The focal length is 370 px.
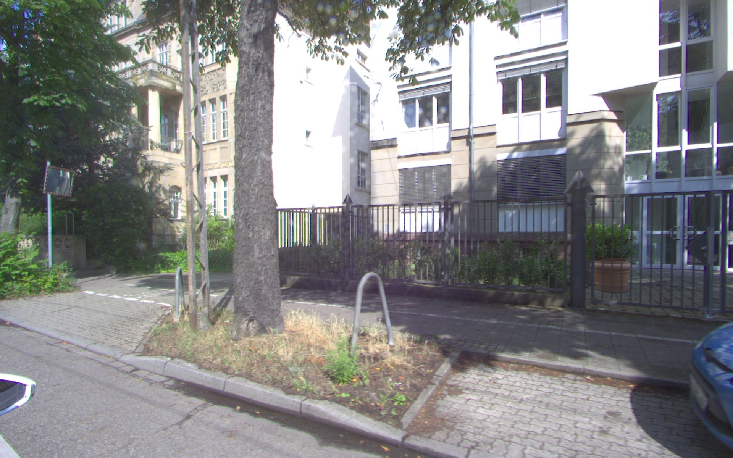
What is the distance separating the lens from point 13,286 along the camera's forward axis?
9.43 metres

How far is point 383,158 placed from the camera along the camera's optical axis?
1519 cm

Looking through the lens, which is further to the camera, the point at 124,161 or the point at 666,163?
the point at 124,161

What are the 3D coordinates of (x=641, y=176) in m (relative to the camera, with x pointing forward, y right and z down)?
(12.60, 9.22, -1.93)

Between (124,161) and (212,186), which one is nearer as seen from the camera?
(124,161)

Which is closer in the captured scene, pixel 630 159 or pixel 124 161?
pixel 630 159

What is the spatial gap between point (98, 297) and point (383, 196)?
9880 mm

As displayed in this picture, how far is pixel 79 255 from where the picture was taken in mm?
15425

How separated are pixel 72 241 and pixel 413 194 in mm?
14258

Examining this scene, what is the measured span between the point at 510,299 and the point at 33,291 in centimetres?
1157

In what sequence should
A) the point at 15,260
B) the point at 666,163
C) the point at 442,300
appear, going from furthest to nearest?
the point at 666,163 → the point at 15,260 → the point at 442,300

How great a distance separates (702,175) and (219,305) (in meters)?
13.5

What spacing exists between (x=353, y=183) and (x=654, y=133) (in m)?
15.2

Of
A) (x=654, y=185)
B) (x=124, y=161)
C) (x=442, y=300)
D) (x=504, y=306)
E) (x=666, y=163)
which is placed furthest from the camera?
(x=124, y=161)

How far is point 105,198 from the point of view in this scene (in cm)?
1329

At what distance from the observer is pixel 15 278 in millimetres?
9678

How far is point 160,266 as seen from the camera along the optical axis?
14.4m

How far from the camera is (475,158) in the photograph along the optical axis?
1338 centimetres

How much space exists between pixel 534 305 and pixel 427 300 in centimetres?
205

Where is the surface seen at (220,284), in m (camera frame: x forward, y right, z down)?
(10.73, -4.18, 1.32)

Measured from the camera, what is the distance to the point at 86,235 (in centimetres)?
1561

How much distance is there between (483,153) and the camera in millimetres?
13242

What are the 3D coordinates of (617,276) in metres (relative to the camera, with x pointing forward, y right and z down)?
(7.84, 5.25, 0.81)
